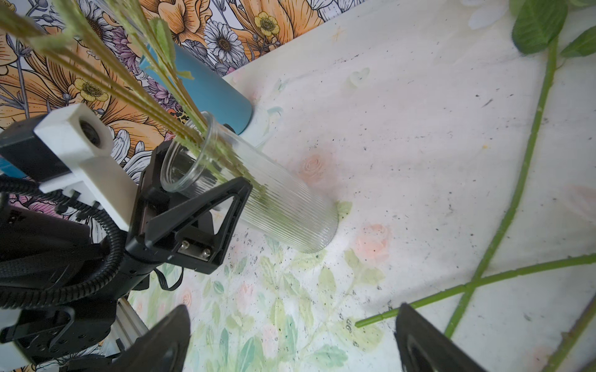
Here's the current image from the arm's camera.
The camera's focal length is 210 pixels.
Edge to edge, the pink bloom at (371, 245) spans 3.7 cm.
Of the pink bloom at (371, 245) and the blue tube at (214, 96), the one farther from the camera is the blue tube.
